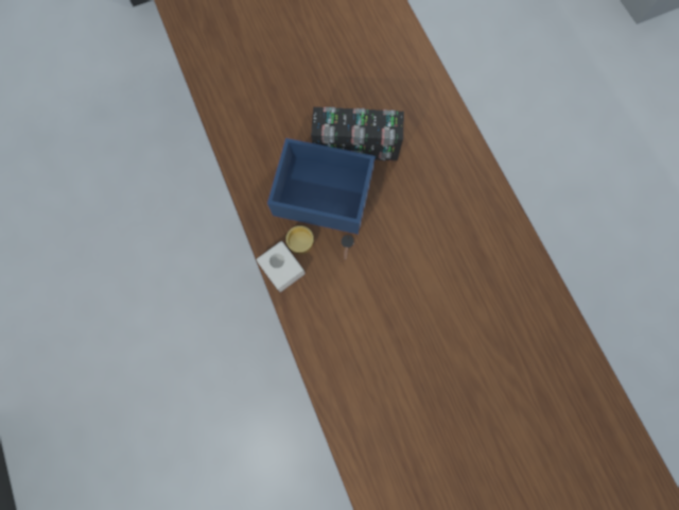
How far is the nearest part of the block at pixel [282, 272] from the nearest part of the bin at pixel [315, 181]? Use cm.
6 cm
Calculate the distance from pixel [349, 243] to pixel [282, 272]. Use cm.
15 cm
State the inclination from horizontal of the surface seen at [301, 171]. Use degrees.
0 degrees
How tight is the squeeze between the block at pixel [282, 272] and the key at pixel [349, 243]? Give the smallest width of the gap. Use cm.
8 cm
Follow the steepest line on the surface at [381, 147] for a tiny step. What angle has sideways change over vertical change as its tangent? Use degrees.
0 degrees
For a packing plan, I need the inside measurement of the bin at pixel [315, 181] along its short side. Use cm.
13 cm
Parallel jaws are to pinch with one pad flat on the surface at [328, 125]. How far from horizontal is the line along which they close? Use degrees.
90 degrees
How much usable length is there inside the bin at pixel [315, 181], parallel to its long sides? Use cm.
17 cm
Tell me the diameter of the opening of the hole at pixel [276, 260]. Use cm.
3 cm
